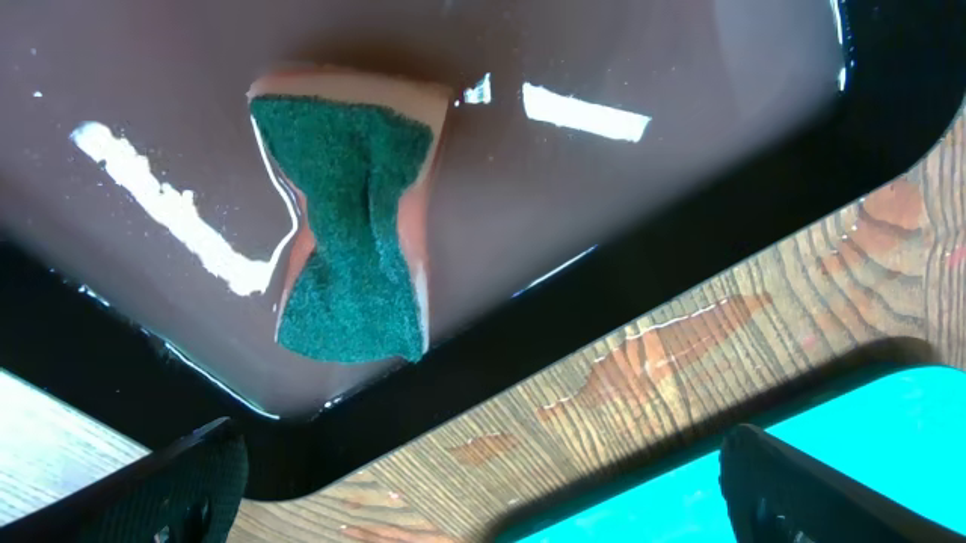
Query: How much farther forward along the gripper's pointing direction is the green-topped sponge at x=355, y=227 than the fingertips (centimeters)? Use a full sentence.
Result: The along-axis distance from the fingertips to the green-topped sponge at x=355, y=227 works out to 5.5 centimeters.
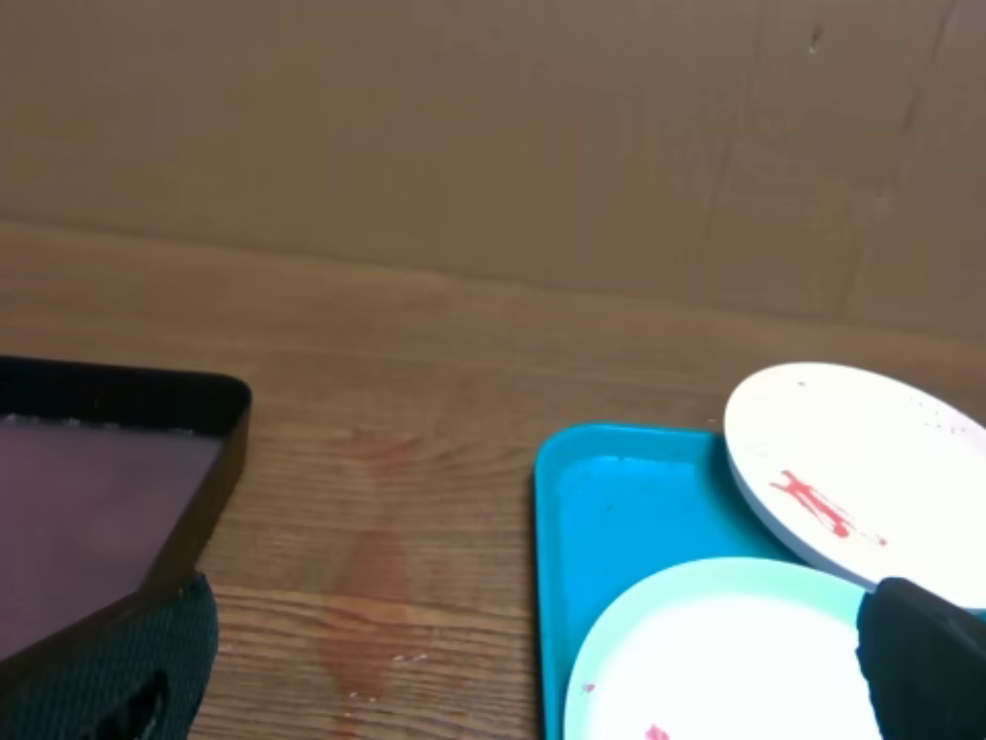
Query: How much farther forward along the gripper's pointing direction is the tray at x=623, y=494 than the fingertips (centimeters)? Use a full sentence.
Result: The along-axis distance from the fingertips to the tray at x=623, y=494 works out to 23.1 centimeters.
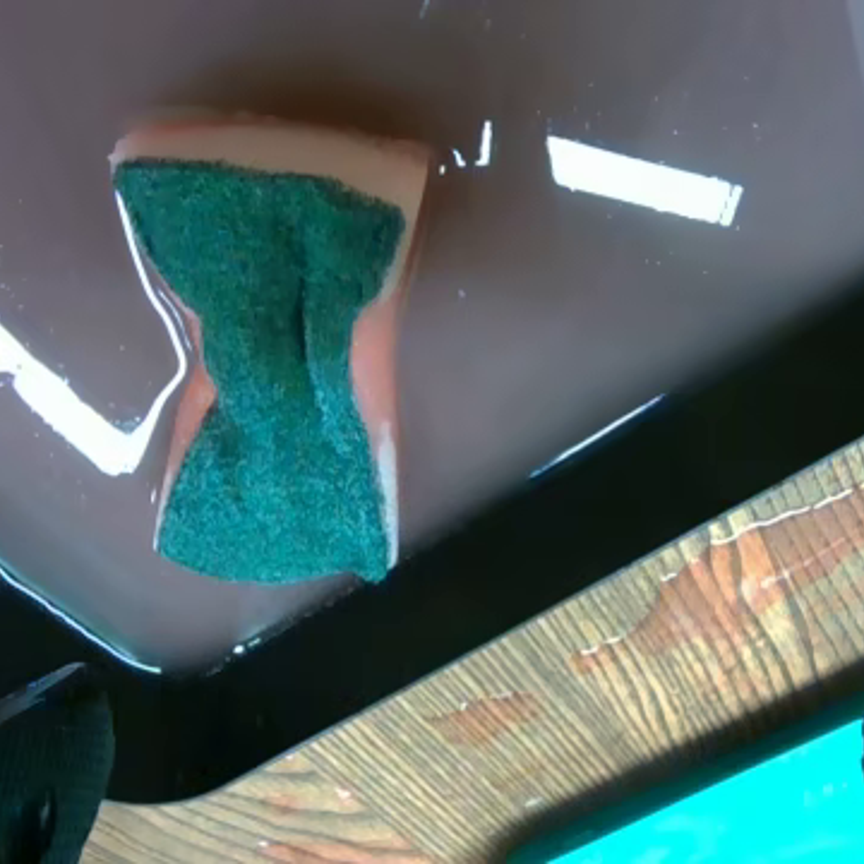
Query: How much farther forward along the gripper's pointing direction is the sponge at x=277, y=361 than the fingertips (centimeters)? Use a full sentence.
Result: The along-axis distance from the fingertips to the sponge at x=277, y=361 works out to 5.7 centimeters.
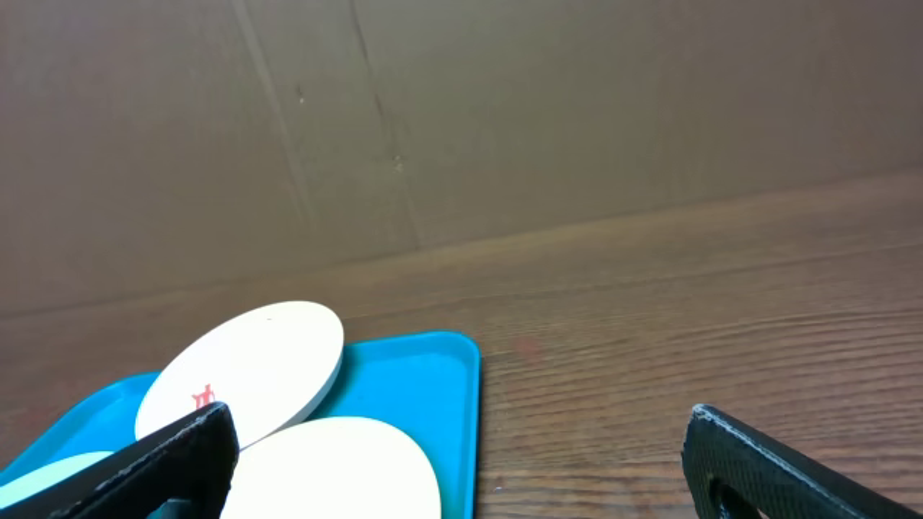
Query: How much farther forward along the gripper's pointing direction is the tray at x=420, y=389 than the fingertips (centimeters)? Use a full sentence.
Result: The along-axis distance from the fingertips to the tray at x=420, y=389 works out to 23.5 centimeters.
